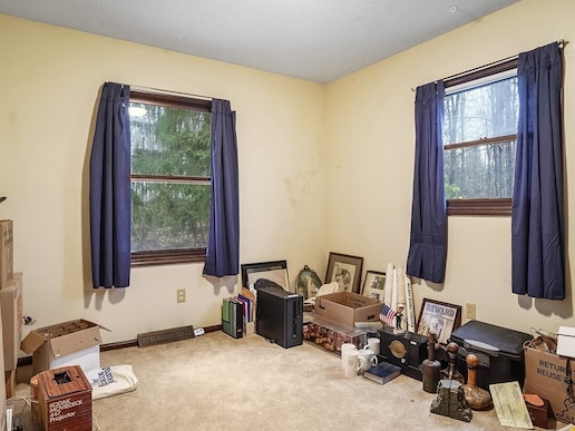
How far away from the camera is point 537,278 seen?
2.48 metres

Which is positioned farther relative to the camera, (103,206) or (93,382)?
(103,206)

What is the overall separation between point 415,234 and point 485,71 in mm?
1326

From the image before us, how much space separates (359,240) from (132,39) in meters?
2.72

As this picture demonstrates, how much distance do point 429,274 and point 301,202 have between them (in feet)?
5.12

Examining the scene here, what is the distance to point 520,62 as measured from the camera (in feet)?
8.39

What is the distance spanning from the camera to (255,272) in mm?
3865

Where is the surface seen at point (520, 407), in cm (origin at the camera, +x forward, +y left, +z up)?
(214, -126, -103)

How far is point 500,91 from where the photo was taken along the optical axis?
2813 millimetres

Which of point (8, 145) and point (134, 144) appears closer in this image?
point (8, 145)

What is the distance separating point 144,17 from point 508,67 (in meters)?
2.57

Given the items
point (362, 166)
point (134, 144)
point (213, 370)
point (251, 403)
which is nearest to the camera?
point (251, 403)

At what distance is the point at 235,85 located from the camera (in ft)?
12.2

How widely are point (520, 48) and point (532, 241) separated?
1.29 m

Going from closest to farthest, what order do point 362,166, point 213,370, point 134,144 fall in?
point 213,370 < point 134,144 < point 362,166

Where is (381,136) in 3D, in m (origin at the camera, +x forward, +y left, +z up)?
(3.68, -0.88, 0.74)

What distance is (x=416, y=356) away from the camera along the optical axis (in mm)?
2648

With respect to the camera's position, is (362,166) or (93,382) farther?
(362,166)

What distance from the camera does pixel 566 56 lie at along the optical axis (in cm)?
242

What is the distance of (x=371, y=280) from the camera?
3737 millimetres

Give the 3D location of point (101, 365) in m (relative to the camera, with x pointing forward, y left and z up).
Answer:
(2.81, 1.35, -1.09)

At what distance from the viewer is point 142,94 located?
325 centimetres

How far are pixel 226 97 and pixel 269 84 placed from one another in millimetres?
518
